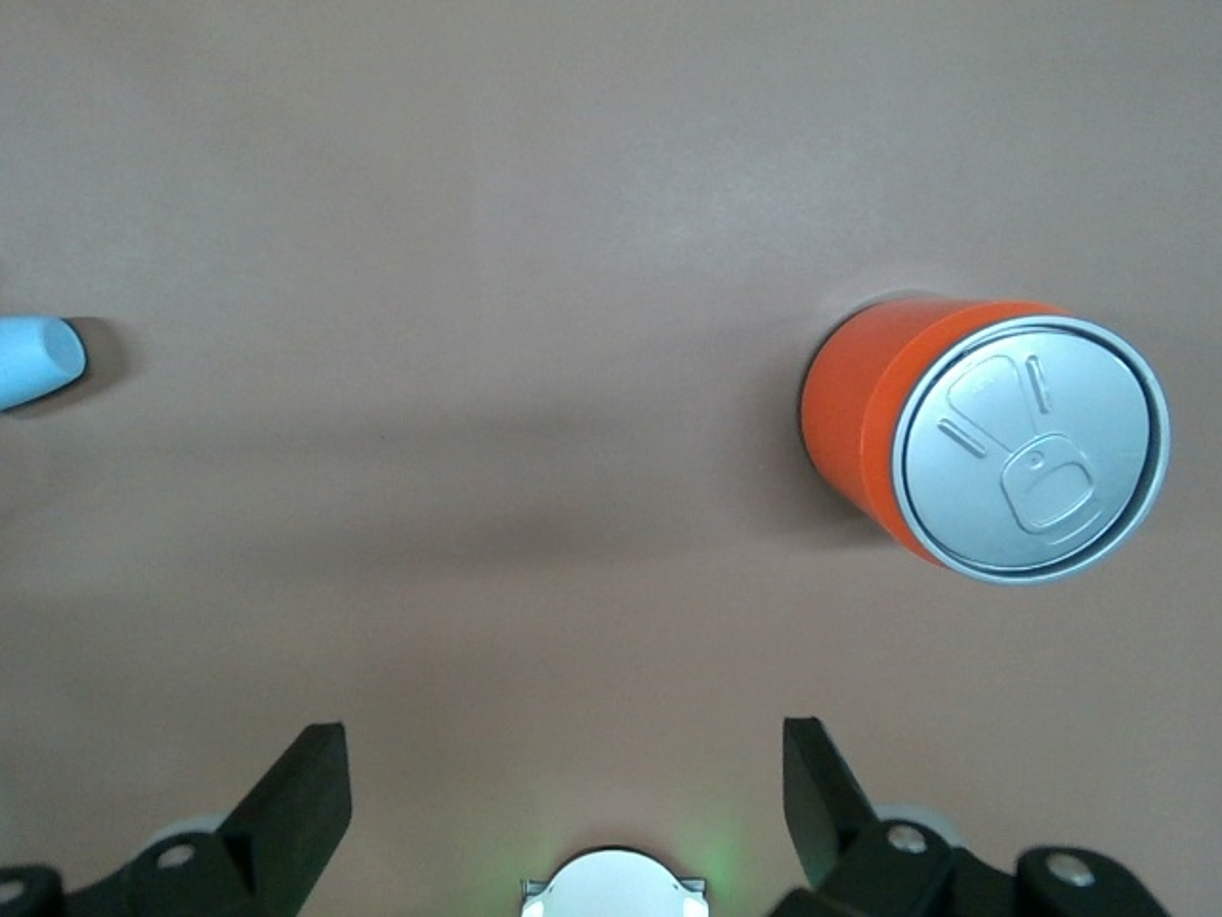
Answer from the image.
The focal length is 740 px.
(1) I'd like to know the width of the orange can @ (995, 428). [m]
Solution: about 0.17 m
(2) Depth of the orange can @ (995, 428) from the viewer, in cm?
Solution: about 43 cm
